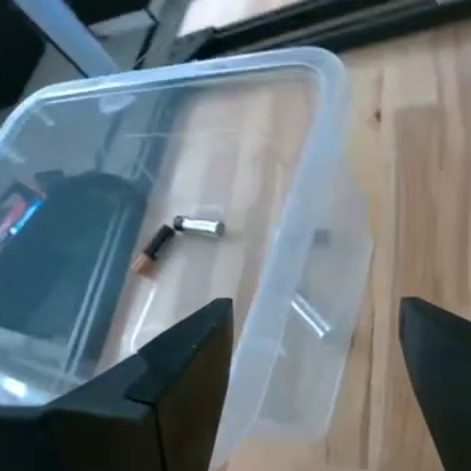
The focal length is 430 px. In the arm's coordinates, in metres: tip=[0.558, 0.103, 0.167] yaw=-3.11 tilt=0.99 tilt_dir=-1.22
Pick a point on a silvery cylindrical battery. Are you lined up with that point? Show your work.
Silvery cylindrical battery: at (190, 226)
Spot straight below the gripper: (435, 428)
Error right in the picture ≈ -0.174 m
Error up in the picture ≈ 0.177 m
Picture right, in the arm's axes = (cos(yaw), sin(yaw)) = (cos(-3.11), sin(-3.11)) = (-1.000, -0.032)
Picture up, in the arm's axes = (-sin(yaw), cos(yaw)) = (0.032, -1.000)
Move = error right × picture right + error up × picture up = -0.174 × (-1.000, -0.032) + 0.177 × (0.032, -1.000) = (0.180, -0.171) m
New position = tip + move = (0.558, 0.103) + (0.180, -0.171) = (0.738, -0.068) m
Length of the move = √(0.180² + (-0.171)²) = 0.248 m
Lined up (within 0.02 m)? 0.248 ≥ 0.02, so no
